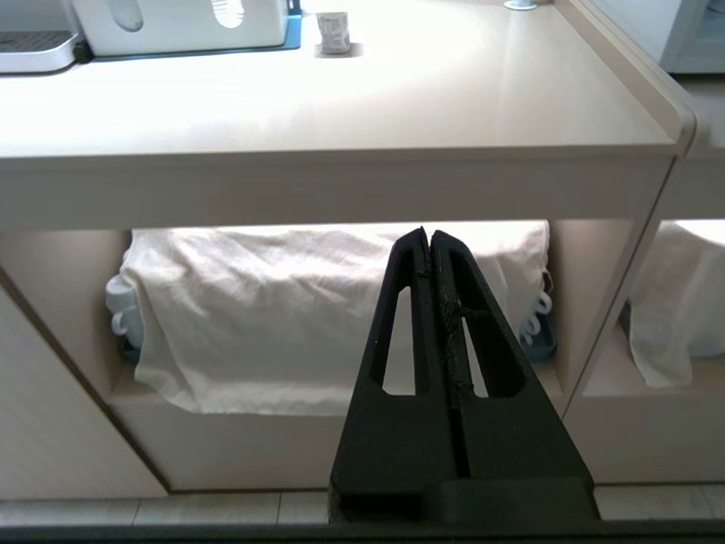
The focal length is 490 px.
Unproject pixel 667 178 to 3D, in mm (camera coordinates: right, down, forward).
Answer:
(337, -103, 522)

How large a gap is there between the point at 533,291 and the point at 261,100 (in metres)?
0.517

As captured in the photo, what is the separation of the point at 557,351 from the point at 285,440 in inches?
20.95

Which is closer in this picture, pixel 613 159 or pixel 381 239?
pixel 613 159

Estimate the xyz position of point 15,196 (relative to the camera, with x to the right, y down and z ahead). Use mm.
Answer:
(-382, -84, 562)

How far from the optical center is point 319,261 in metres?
0.844

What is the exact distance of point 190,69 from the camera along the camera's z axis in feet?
2.231

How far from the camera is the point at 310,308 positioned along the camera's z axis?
32.70 inches

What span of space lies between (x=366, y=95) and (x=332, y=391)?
501mm

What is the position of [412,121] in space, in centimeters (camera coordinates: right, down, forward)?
(5.6, -16.6, 54.2)

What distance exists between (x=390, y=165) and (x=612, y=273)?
0.345m

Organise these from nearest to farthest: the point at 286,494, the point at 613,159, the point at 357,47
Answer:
1. the point at 613,159
2. the point at 357,47
3. the point at 286,494

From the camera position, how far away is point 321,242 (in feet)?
2.795

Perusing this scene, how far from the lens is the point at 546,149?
0.494m

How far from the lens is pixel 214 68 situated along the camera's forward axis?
0.681m

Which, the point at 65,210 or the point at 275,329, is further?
the point at 275,329

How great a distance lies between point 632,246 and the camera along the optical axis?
59.7cm

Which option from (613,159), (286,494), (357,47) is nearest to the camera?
(613,159)

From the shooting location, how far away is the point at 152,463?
1.037 meters

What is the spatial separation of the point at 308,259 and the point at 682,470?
36.60 inches

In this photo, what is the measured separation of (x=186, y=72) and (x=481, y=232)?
1.619ft

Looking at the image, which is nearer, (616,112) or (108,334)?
(616,112)

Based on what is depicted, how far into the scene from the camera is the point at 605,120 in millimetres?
523
